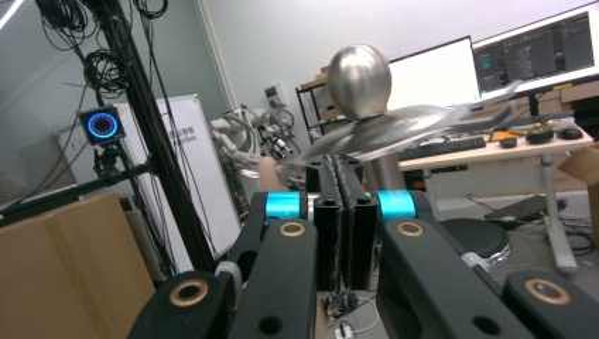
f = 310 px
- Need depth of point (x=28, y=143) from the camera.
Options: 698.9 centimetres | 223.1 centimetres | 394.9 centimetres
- 223.1 centimetres
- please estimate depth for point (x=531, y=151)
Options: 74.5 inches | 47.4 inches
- 47.4 inches
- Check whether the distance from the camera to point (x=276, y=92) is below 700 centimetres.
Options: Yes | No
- Yes
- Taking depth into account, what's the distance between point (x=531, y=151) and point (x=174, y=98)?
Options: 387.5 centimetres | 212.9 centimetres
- 212.9 centimetres
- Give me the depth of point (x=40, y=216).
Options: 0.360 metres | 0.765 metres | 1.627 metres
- 1.627 metres
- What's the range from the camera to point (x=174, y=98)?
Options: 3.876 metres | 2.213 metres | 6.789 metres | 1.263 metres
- 2.213 metres
